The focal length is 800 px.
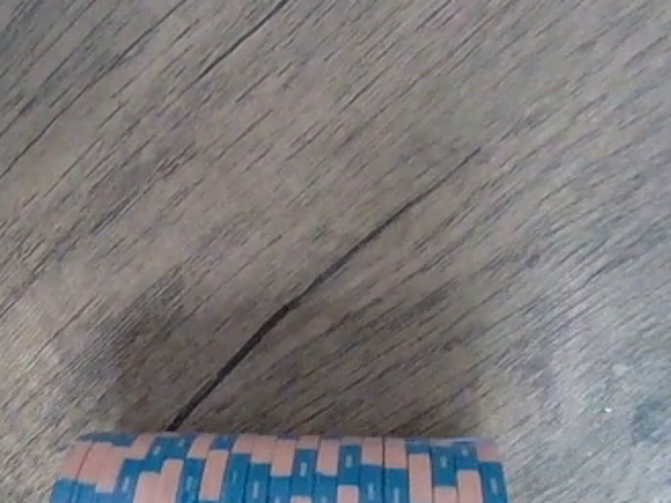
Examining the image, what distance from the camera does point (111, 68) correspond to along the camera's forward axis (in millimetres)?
144

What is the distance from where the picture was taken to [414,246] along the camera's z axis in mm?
144

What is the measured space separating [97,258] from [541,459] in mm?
89

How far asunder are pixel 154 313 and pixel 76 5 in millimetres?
59

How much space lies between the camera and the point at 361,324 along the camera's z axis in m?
0.15

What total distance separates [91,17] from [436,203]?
71 millimetres

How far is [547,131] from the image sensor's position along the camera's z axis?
141 mm

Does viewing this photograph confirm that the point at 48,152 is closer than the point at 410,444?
No

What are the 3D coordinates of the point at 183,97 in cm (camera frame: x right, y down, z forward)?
(-2.8, -2.8, 14.4)

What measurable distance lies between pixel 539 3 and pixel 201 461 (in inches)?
3.64

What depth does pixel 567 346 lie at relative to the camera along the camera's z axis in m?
0.14

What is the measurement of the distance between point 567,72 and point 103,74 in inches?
3.17

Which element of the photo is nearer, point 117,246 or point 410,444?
point 410,444

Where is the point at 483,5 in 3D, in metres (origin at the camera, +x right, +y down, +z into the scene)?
(0.024, -0.041, 0.140)

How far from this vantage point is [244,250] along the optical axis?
146 mm

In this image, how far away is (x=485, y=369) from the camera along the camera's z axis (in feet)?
0.48

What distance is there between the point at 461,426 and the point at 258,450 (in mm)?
42

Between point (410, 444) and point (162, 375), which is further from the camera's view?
point (162, 375)

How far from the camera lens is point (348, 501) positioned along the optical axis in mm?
114

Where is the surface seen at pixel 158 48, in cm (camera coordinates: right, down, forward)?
(-3.2, -3.7, 14.4)

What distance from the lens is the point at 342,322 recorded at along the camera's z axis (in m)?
0.15
